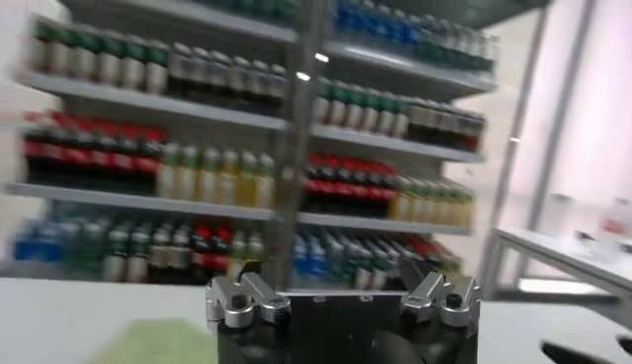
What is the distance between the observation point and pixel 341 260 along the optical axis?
4.676 ft

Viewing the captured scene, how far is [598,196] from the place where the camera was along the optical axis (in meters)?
2.540

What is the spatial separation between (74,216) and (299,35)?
1.117 meters

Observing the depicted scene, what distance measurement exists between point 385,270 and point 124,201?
3.610 ft

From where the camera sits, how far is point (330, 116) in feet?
4.513

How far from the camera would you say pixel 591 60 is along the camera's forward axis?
2328mm

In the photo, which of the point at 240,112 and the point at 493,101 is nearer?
the point at 240,112

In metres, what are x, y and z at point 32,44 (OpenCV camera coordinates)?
(-0.937, -0.471, 1.066)

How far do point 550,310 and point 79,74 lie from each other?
59.07 inches

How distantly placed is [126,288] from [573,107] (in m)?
2.967

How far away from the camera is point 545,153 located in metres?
2.406

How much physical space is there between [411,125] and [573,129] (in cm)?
174.1

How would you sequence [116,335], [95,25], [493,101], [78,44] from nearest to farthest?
[116,335], [78,44], [95,25], [493,101]

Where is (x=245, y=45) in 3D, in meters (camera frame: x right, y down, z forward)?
(-0.314, -0.625, 1.439)

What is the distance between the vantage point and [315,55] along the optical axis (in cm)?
118.4

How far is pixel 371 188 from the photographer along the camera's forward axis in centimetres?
143.3

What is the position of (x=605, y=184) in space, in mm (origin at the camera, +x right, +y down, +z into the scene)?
(2276, -22, 2533)

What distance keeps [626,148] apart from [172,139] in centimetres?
324.0

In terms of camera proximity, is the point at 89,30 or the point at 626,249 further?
the point at 626,249

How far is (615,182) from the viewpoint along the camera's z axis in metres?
2.549

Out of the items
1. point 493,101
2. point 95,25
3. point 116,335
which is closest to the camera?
point 116,335

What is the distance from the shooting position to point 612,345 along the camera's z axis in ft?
1.709

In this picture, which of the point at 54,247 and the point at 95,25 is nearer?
the point at 54,247
